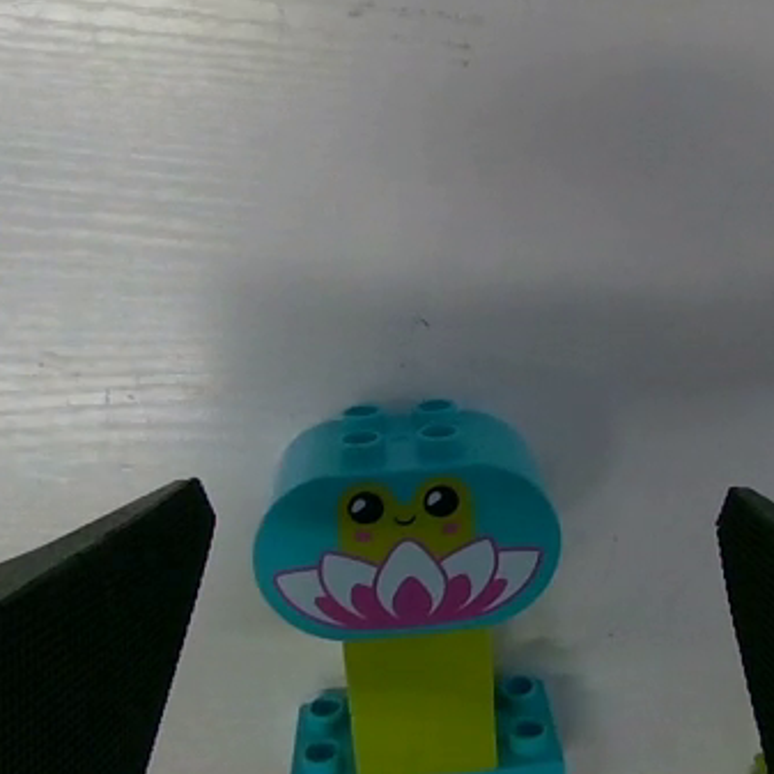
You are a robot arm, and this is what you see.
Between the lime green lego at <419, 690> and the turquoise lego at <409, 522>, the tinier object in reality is the lime green lego.
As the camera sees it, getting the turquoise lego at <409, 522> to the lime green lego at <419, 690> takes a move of 0.0 in to the right, 1.5 in down and 0.6 in forward.
